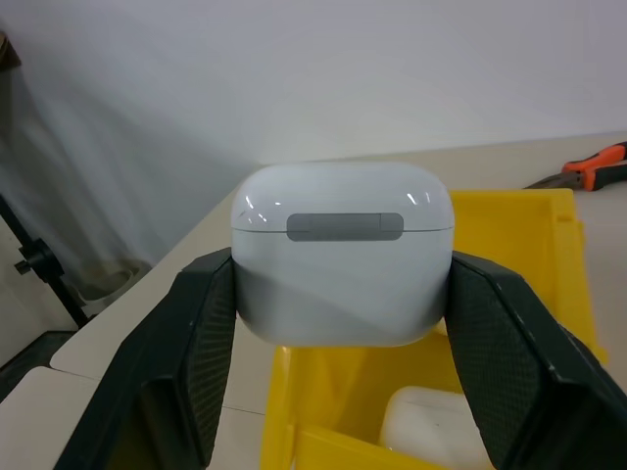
- Is the white case located at x=344, y=245's width under 8.5 cm? True or false?
- true
- Depth estimate for the white case located at x=344, y=245, please.
- 8.6 cm
